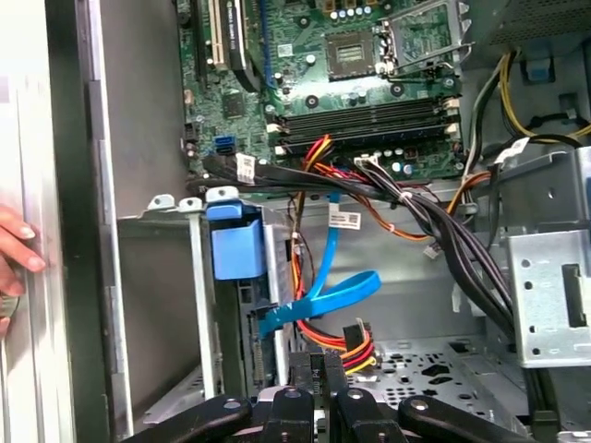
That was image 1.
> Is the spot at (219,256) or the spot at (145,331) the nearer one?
spot at (219,256)
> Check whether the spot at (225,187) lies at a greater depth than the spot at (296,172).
no
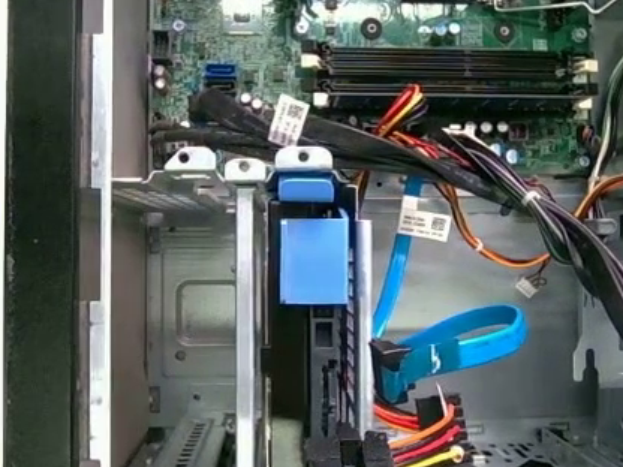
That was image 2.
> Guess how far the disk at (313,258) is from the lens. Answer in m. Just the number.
0.181
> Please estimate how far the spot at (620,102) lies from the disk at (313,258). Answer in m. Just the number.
0.247
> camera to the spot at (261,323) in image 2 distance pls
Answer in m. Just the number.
0.186
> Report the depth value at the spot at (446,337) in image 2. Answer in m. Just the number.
0.227
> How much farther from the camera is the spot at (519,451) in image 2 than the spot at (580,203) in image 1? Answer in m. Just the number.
0.151
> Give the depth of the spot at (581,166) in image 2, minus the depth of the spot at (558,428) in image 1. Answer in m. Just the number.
0.174
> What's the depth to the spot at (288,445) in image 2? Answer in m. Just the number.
0.184
